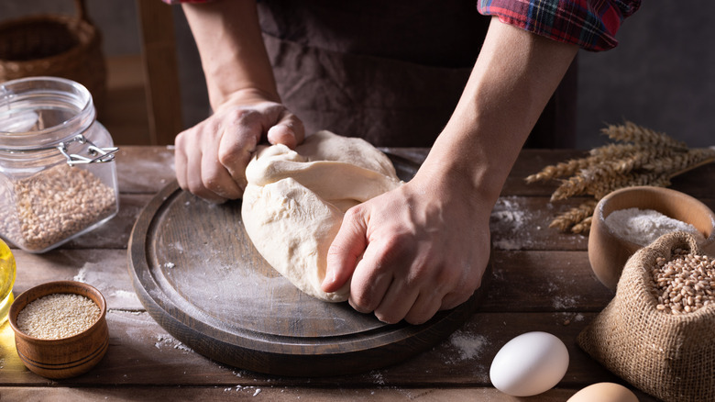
Q1. how far is the round wooden cutting board near (255,296) from the white egg near (529,364) in real life
(Unit: centimeters) Number only.
A1. 22.1

Q2. length the small wooden bowl near (642,198) please
(Unit: centimeters) Number only.
A2. 10.0

Q3. The white egg near (529,364) width? (Unit: centimeters) Number only.
A3. 4.3

Q4. The white egg near (529,364) or the small wooden bowl near (642,198), which one's closer?
A4. white egg

Q5. Let me check the distance from the metal clasp on jar near (91,151) to the small wooden bowl near (642,198). (Unit: centimeters) Number only.
A5. 46.9

Q6. So how far away from us is the metal clasp on jar near (91,151) in this picture? (Unit: centimeters) Number only.
A6. 81.1

